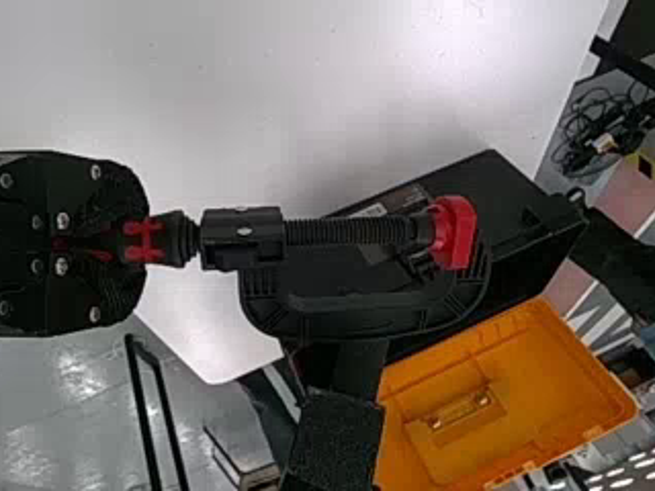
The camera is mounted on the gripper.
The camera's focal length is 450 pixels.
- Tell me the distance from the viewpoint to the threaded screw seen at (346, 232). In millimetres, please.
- That's 181 millimetres.
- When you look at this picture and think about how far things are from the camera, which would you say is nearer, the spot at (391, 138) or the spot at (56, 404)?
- Closer: the spot at (391, 138)
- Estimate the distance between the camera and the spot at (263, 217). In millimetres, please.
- The spot at (263, 217) sits about 170 millimetres away.
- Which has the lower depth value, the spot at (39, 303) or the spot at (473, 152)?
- Should be the spot at (39, 303).
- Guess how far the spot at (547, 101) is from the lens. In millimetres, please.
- Its depth is about 559 millimetres.
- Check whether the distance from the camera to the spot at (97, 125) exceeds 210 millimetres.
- Yes.
